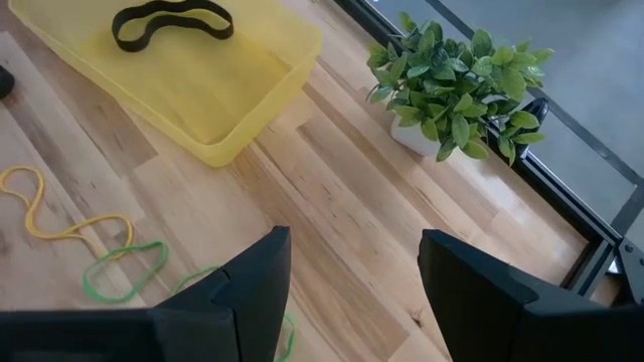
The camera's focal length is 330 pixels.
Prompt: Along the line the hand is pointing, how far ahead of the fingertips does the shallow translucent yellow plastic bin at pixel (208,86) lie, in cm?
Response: Around 29.6cm to go.

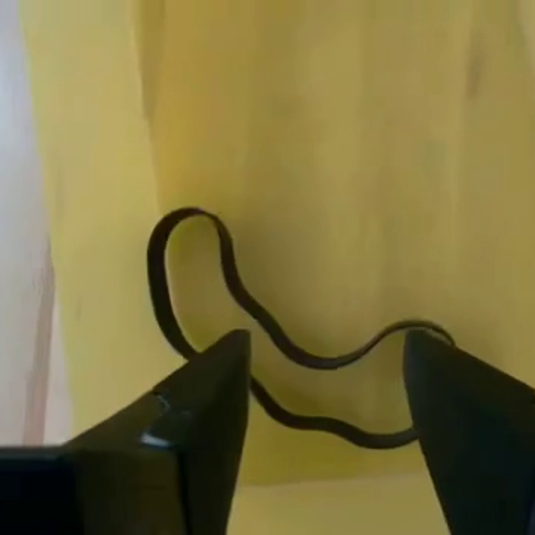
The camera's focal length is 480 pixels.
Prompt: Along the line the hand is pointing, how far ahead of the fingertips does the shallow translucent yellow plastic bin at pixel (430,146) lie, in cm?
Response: Around 10.9cm to go.

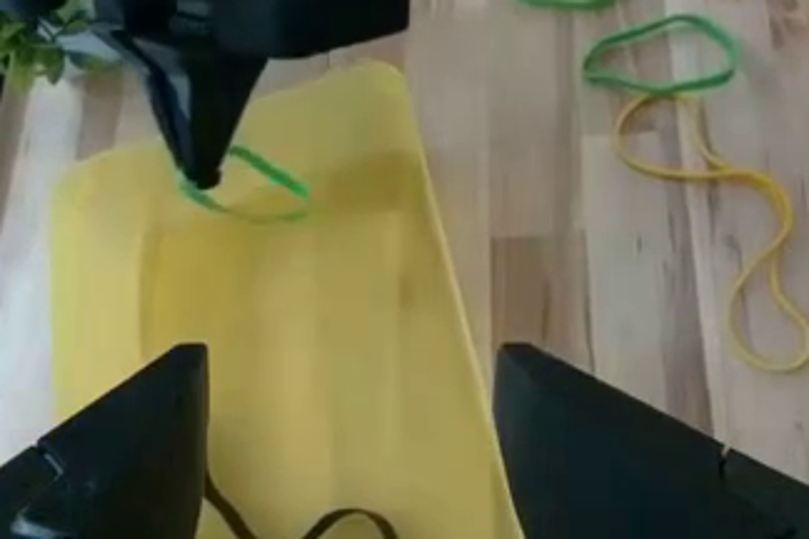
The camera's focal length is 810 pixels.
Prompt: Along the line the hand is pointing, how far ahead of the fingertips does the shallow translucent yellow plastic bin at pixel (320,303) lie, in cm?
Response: Around 27.7cm to go.

